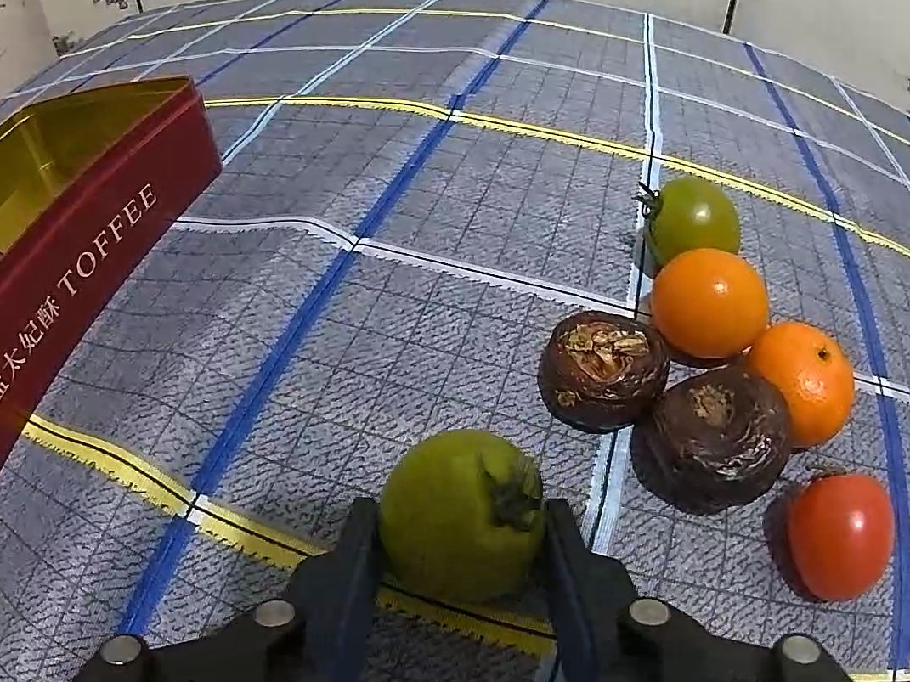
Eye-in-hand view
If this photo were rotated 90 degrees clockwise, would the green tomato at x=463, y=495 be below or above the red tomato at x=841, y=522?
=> Above.
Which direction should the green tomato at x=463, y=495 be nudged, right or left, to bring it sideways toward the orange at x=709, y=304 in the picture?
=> Right.
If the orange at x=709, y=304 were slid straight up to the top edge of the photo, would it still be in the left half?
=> No.
